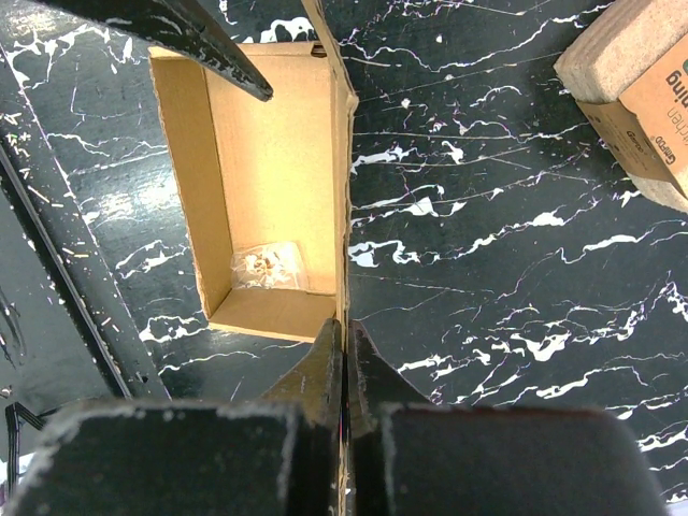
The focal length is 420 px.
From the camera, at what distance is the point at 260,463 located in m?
0.044

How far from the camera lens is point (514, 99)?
0.317 meters

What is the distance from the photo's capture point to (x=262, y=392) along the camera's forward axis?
0.075 meters

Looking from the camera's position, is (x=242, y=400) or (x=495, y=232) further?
(x=495, y=232)

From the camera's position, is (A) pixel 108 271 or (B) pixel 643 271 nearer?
(A) pixel 108 271

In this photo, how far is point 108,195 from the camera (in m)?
0.312

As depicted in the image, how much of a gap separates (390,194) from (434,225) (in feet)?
0.150

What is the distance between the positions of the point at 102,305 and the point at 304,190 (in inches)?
8.30

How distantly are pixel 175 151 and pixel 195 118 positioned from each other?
2.6 centimetres

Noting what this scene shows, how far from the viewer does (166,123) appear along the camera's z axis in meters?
0.237

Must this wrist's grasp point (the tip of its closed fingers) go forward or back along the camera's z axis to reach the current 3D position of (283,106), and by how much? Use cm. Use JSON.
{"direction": "forward", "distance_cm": 12.0}

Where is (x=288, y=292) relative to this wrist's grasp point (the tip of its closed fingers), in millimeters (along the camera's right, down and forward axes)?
(-44, 4, 177)

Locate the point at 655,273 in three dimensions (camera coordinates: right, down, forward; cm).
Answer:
(28.1, 1.0, 38.1)

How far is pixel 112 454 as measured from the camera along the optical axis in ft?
0.102

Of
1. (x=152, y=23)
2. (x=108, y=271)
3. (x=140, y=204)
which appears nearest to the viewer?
(x=152, y=23)

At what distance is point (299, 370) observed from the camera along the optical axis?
0.088m

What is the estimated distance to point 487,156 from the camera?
330 millimetres

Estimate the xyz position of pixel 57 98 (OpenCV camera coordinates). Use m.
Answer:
(-0.201, -0.113, 0.288)

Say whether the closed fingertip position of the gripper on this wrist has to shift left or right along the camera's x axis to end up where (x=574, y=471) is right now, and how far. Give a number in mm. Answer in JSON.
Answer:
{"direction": "right", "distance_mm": 18}

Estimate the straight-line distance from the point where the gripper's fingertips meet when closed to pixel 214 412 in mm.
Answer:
116

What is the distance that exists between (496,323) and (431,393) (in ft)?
1.090

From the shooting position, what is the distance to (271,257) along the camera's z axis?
12.61 inches

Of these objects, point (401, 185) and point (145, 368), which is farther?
point (145, 368)

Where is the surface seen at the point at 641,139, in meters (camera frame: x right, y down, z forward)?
(0.201, -0.085, 0.286)

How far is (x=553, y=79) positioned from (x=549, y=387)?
28.3cm

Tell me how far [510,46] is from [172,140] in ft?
0.801

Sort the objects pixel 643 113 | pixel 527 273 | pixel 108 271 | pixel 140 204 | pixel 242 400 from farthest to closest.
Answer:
pixel 527 273 > pixel 108 271 > pixel 140 204 > pixel 643 113 > pixel 242 400
